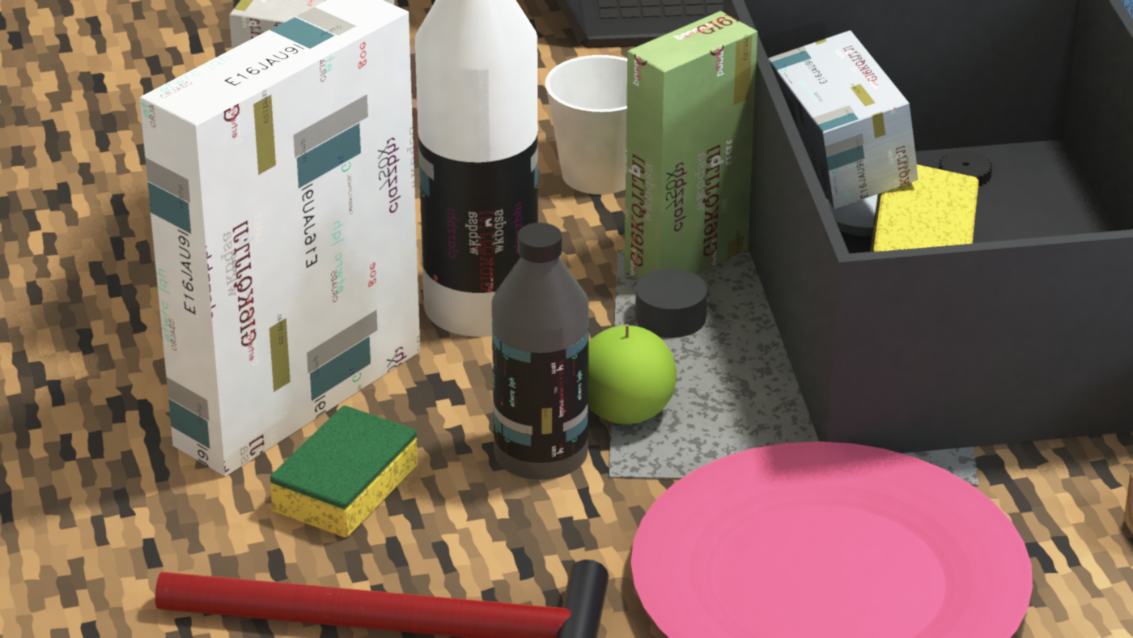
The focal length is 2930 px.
- At what distance from the camera does the cup near <590, 121> appear?
A) 9.5m
B) 2.3m
C) 4.7m
- B) 2.3m
- What's the range from the camera to the bottle near <540, 361>?
A) 2.0m
B) 0.9m
C) 9.3m
D) 4.3m
- A) 2.0m
- I'd like the distance from the camera to the cylinder near <671, 303>.
A) 2.2m
B) 4.6m
- A) 2.2m
